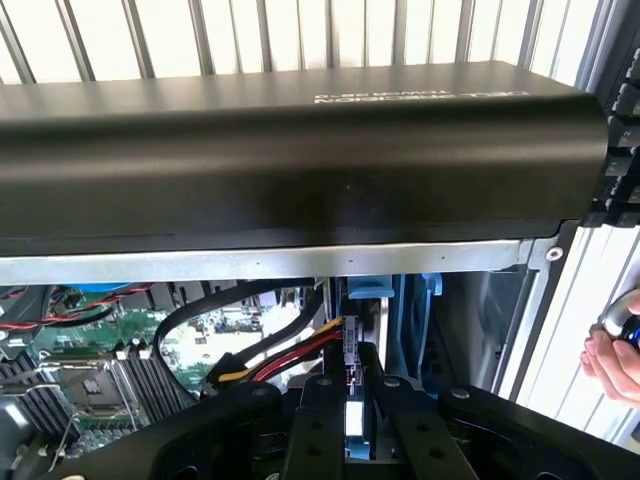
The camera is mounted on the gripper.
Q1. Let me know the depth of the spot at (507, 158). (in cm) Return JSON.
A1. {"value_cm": 10.3}

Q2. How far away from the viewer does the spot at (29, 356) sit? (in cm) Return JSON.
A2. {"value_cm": 36.6}

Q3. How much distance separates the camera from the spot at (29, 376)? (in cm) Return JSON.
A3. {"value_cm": 34.8}

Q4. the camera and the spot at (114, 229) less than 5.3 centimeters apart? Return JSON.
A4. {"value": false}

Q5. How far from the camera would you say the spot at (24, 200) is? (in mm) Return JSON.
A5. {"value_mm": 110}

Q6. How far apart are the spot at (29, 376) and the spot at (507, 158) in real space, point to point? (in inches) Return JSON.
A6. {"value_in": 16.5}

